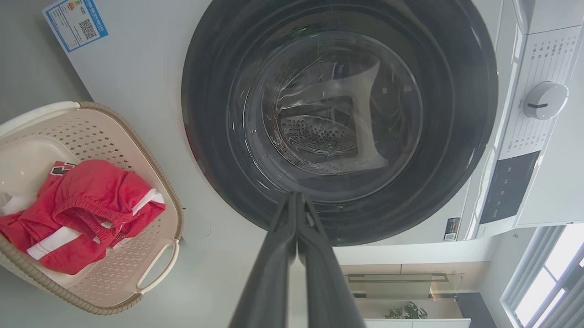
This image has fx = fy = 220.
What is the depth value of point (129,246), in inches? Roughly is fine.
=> Approx. 14 in
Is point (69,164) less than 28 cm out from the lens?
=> No
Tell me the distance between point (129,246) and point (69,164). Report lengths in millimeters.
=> Approx. 163 mm
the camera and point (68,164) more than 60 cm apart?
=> No
